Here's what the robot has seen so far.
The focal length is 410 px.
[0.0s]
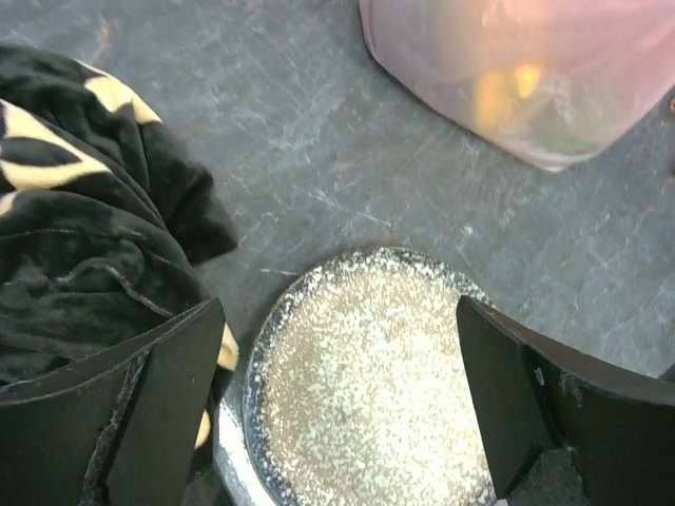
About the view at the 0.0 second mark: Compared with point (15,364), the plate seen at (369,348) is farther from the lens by 98 mm.
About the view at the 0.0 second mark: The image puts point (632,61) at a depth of 341 mm.
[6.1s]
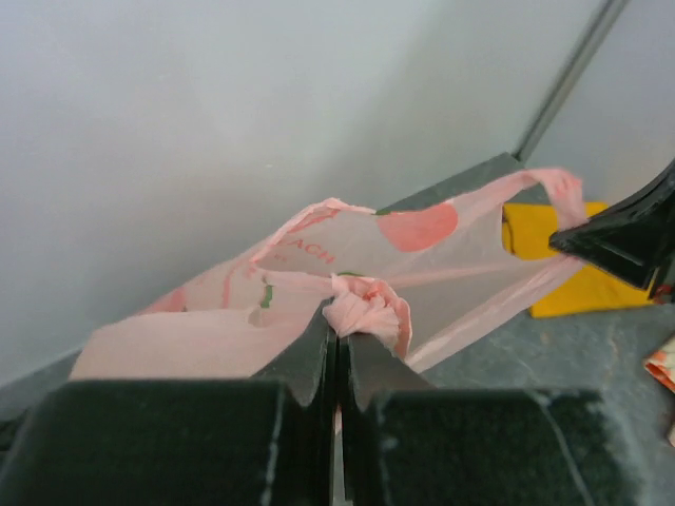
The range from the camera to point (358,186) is 646 mm.
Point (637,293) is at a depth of 685 mm.
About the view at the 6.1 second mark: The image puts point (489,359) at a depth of 603 mm.
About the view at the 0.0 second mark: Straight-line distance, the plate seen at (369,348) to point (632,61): 336 mm.
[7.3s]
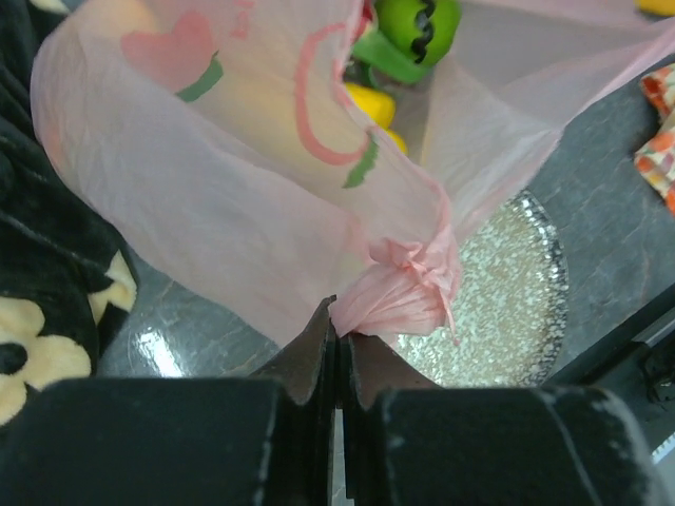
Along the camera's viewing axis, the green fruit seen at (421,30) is 359 mm out.
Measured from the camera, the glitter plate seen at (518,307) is 437 mm away.
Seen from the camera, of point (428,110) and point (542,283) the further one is point (542,283).
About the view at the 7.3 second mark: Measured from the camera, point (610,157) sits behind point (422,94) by 111 mm.
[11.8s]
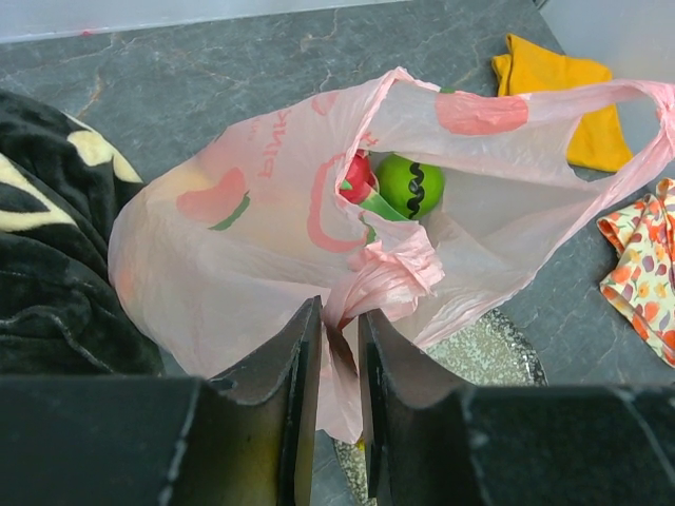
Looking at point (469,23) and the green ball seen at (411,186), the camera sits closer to the green ball seen at (411,186).
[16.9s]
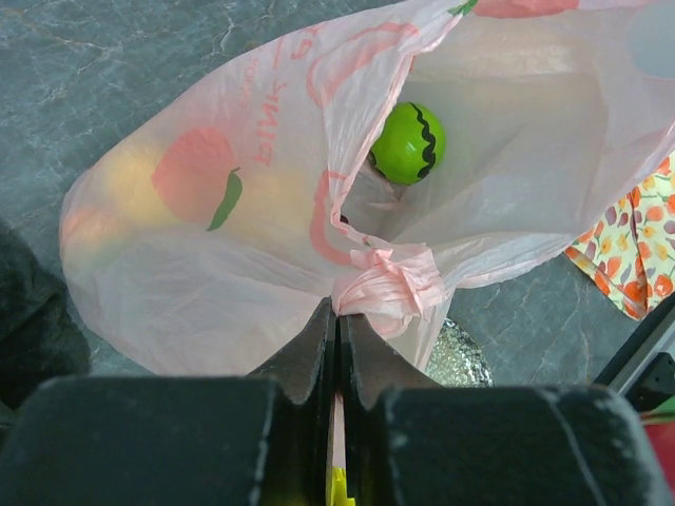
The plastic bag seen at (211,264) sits 315 mm from the camera.
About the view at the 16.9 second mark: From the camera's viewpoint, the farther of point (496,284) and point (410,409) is point (496,284).
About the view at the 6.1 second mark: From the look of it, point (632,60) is 660 mm from the camera.
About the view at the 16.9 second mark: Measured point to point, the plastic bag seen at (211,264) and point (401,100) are 252 mm apart.
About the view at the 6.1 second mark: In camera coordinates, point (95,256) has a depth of 453 mm.
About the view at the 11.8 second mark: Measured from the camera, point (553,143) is 331 mm away.
